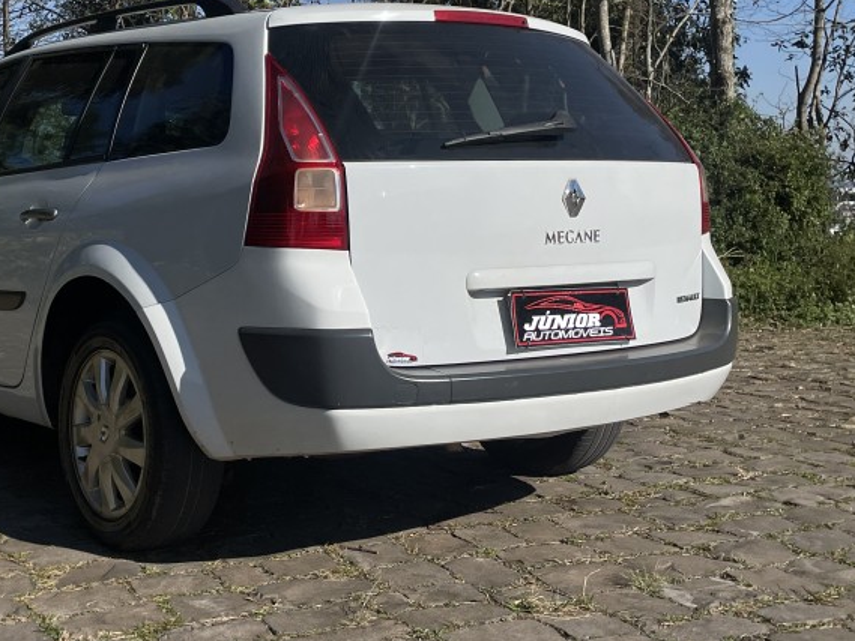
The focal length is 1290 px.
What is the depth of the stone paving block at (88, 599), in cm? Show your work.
Endpoints: (31, 609), (129, 593)
Actual size ≈ 28.9 cm
Apparent size = √((129 − 31)² + (609 − 593)²) = 99 px
Distance = focal length × actual size / apparent size = 1290 × 28.9 / 99 = 376.6 cm
